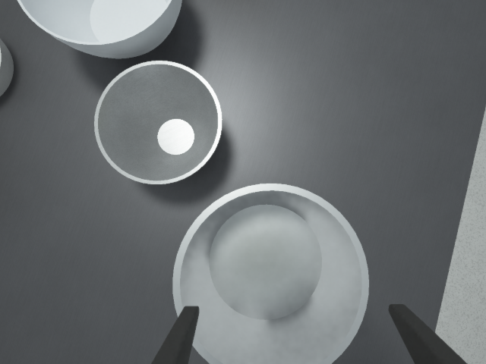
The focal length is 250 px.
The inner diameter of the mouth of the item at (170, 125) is 7.8 cm.
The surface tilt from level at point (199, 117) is 57°.
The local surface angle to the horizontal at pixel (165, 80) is 60°.
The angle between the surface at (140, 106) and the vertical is 32°.
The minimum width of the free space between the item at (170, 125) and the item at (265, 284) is 2.4 cm.
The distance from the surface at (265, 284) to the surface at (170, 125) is 14.9 cm.
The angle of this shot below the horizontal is 86°.
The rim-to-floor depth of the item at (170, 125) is 4.0 cm.
